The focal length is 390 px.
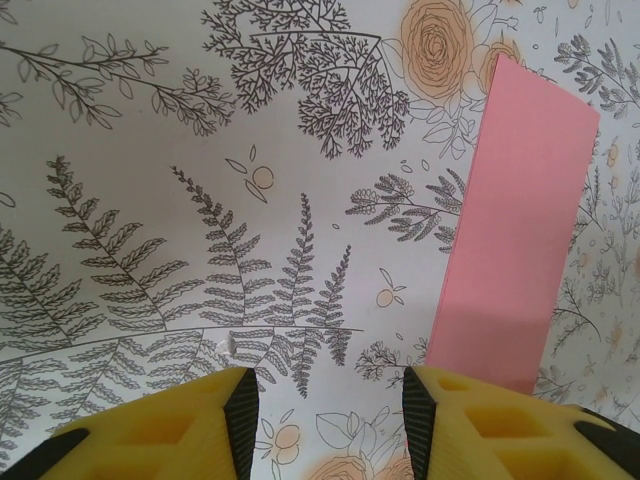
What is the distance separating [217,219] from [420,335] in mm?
109

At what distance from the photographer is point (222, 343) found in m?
0.13

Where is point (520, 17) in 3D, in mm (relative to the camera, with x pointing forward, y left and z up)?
(177, -90, 102)

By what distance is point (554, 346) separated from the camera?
246mm

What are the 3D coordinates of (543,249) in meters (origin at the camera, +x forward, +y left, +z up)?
(0.219, -0.125, -0.005)

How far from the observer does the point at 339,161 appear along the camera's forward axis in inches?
5.56

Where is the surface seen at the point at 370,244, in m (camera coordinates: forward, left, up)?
(0.155, -0.019, -0.002)

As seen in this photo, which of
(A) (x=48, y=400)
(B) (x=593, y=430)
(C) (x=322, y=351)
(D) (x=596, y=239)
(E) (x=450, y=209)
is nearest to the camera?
(B) (x=593, y=430)

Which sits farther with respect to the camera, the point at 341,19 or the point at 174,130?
the point at 341,19

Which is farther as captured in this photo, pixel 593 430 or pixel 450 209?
pixel 450 209

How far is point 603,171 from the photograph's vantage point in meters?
0.24

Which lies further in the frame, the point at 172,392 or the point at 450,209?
the point at 450,209

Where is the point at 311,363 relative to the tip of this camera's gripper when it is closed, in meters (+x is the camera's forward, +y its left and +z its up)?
(0.057, 0.006, -0.013)

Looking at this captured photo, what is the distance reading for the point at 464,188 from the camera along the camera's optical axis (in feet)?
0.58

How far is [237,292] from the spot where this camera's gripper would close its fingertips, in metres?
0.05

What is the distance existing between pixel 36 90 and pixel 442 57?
0.14 m

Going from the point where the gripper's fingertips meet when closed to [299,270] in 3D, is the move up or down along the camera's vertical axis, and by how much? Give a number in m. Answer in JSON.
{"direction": "up", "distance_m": 0.024}

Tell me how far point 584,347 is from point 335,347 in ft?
0.69

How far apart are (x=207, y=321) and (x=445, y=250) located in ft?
0.36

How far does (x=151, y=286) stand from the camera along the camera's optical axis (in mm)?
116

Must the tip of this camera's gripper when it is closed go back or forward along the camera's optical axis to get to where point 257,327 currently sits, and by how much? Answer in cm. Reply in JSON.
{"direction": "forward", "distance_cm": 4.3}

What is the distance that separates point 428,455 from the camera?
74mm

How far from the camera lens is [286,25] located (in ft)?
0.40

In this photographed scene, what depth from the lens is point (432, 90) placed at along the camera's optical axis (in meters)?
0.16

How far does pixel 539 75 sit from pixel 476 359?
5.82 inches

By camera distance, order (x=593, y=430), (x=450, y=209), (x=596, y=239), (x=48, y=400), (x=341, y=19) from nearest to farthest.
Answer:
(x=593, y=430), (x=48, y=400), (x=341, y=19), (x=450, y=209), (x=596, y=239)

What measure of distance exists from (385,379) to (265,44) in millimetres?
141
